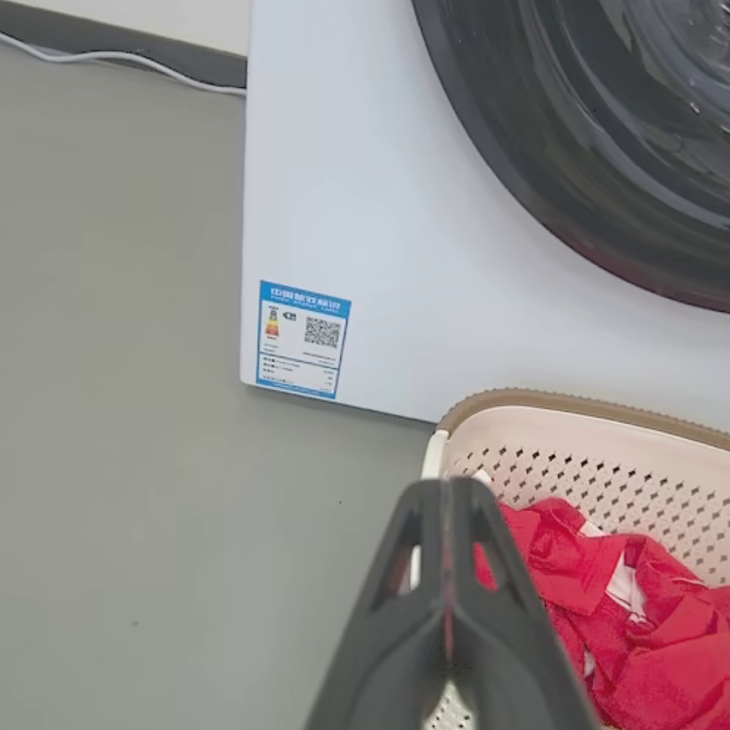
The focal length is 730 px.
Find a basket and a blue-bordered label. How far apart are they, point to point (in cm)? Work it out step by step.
Basket: pixel (665, 477), depth ~ 53.7 cm
Blue-bordered label: pixel (299, 315), depth ~ 53.0 cm
Gap across the image ~ 29.5 cm
Depth gap = 53.7 - 53.0 = 0.7 cm
Distance = sqrt(gap across the image**2 + depth gap**2) = sqrt(29.5**2 + 0.7**2) = 29.5 cm
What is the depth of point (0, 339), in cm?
57.4
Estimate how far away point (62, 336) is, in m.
0.592
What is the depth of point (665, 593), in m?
0.535
